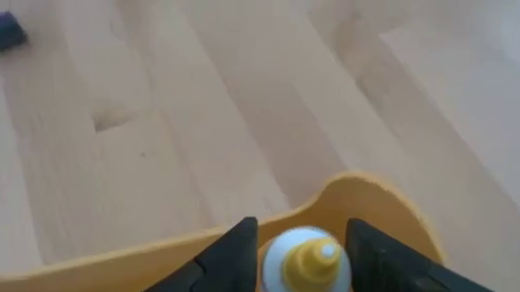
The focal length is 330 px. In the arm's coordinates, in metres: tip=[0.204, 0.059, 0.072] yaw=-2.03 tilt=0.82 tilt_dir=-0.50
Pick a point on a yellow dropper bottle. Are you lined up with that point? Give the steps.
Yellow dropper bottle: pixel (301, 275)
Spot straight below the gripper: (304, 239)
Error right in the picture: about -0.002 m
Error up in the picture: about -0.013 m
Picture right, in the arm's axes = (cos(yaw), sin(yaw)) = (cos(-2.03), sin(-2.03)) = (-0.443, -0.896)
Picture up, in the arm's axes = (-sin(yaw), cos(yaw)) = (0.896, -0.443)
Move = error right * picture right + error up * picture up = -0.002 * (-0.443, -0.896) + (-0.013) * (0.896, -0.443) = (-0.011, 0.008) m
Target = tip + move = (0.204, 0.059) + (-0.011, 0.008) = (0.193, 0.067) m
Distance to move = sqrt((-0.011)^2 + 0.008^2) = 0.014 m
Lined up (within 0.02 m)? 0.014 < 0.02, so yes
